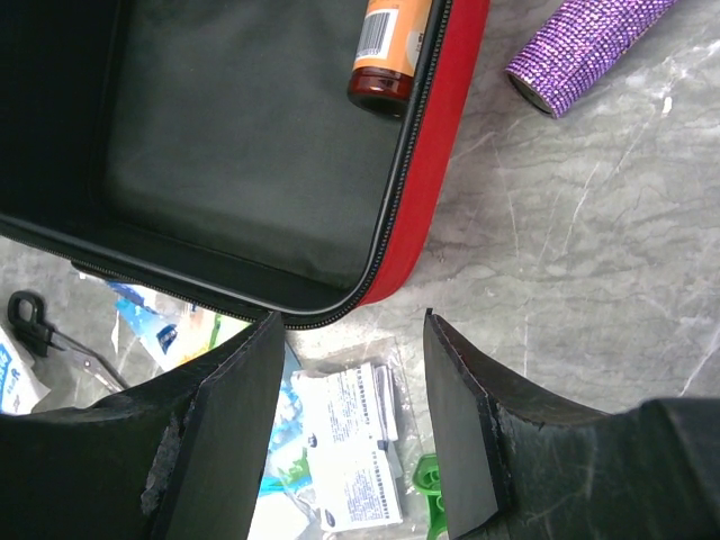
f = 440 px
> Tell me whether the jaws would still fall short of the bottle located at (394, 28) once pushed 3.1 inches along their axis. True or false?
true
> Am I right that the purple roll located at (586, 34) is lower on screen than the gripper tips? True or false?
False.
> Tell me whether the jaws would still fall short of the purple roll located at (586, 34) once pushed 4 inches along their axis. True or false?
true
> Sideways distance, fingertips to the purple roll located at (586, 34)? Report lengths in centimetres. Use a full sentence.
Laterally, the purple roll located at (586, 34) lies away from the gripper tips by 10.1 centimetres right.
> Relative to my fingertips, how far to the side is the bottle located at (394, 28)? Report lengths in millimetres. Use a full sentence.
With respect to the gripper tips, the lateral displacement of the bottle located at (394, 28) is 16 millimetres right.
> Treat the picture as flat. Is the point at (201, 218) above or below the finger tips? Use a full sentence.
In the picture, the point at (201, 218) is above the finger tips.
